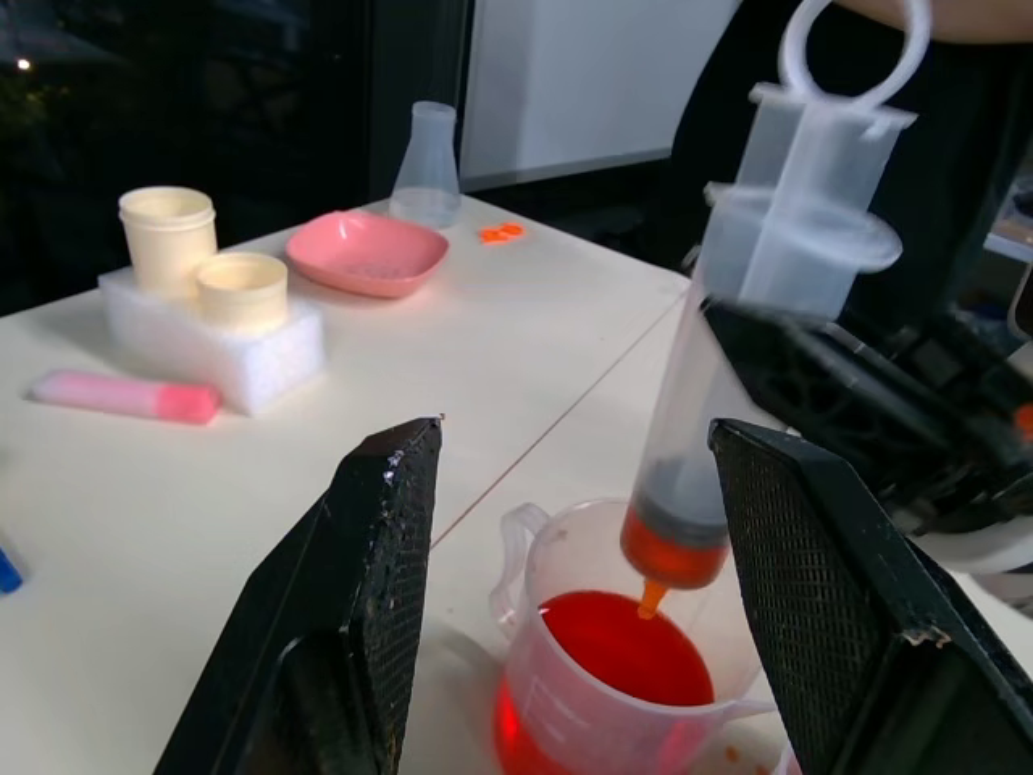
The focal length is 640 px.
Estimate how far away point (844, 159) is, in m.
0.146
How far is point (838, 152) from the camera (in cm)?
14.5
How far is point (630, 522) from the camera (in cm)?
22.1
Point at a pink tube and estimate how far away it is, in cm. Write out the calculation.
Location: (120, 397)
Opposite edges: (30, 386), (219, 407)
Span in pixels = √((219 − 30)² + (407 − 386)²) = 190 px
Actual span ≈ 12.4 cm
Depth = focal length × actual span / span in pixels = 640 × 12.4 / 190 = 41.8 cm
